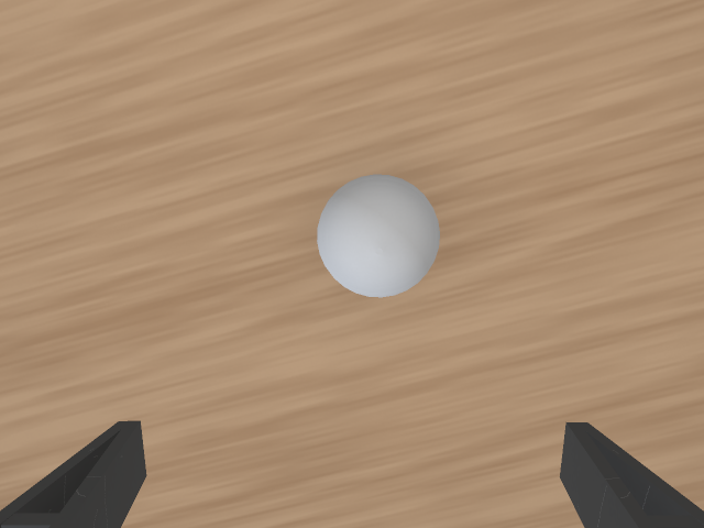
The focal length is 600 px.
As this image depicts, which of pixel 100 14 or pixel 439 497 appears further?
pixel 439 497

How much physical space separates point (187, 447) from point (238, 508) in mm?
34

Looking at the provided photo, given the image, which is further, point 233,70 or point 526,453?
point 526,453

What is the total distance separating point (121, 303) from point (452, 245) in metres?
0.125

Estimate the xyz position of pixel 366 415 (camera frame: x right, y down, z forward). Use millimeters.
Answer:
(6, 59, 235)

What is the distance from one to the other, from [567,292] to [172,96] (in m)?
0.157

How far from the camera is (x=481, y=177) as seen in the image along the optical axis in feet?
0.684

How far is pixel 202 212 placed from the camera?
0.705 feet

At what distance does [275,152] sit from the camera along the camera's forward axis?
208 mm

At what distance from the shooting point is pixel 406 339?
22.5 cm

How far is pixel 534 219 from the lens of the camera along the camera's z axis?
0.212 meters

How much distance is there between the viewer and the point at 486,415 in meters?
0.233

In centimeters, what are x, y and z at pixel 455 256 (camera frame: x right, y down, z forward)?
(3.8, -0.3, 21.6)

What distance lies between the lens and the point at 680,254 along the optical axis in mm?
214

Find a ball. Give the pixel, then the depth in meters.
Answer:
[378, 235], 0.175 meters

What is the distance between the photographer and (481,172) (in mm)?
208

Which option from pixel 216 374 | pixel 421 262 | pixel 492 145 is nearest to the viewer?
pixel 421 262
